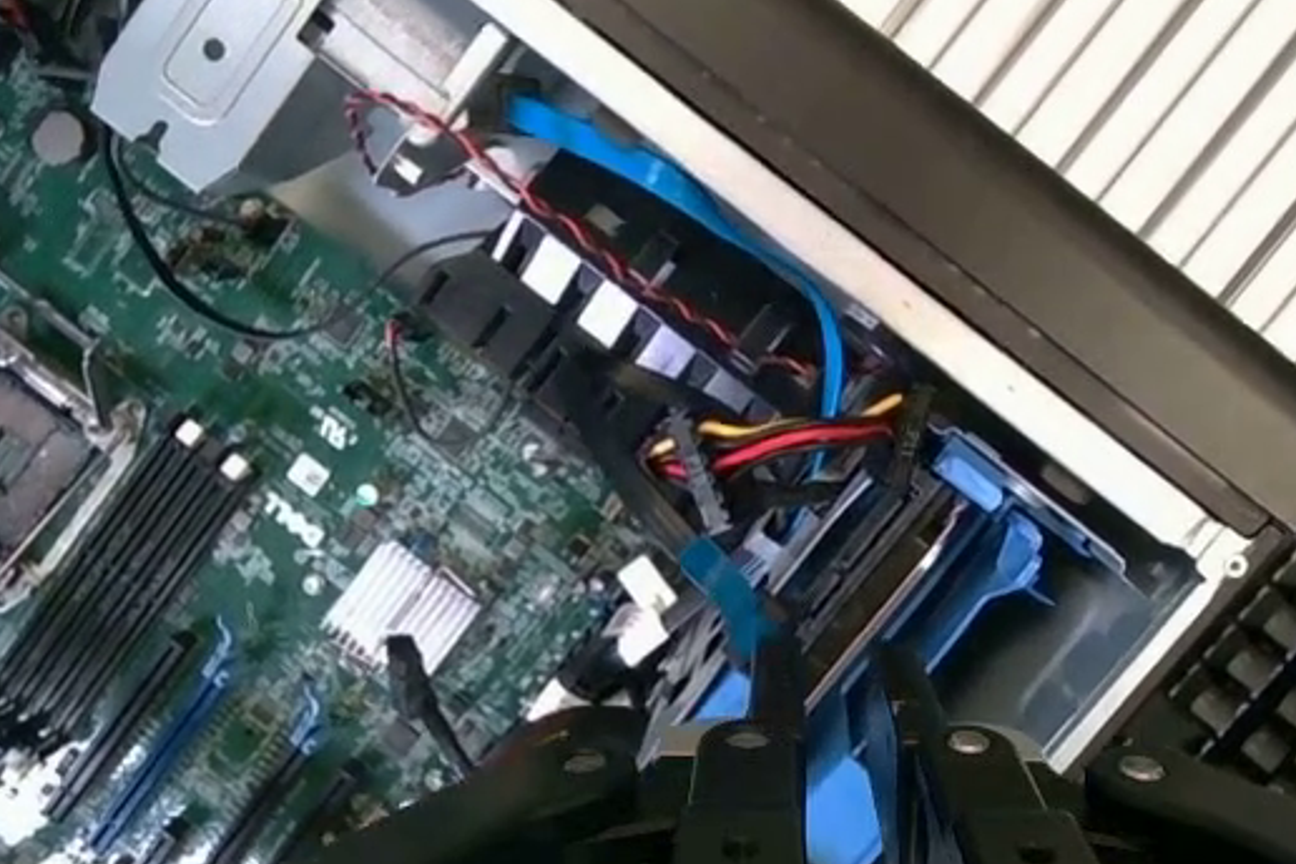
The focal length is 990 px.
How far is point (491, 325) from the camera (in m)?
0.290
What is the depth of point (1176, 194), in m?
0.373
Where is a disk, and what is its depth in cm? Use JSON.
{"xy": [852, 850], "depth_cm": 23.5}
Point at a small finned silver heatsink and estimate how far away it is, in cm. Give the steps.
Location: (405, 599)
Edge pixels: (355, 577), (454, 647)
Span in pixels = √((454 - 355)² + (647 - 577)²) = 121 px
Physical span ≈ 4.5 cm
Distance from the camera = focal length · physical span / span in pixels = 990 · 4.5 / 121 = 36.8 cm
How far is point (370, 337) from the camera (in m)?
0.369
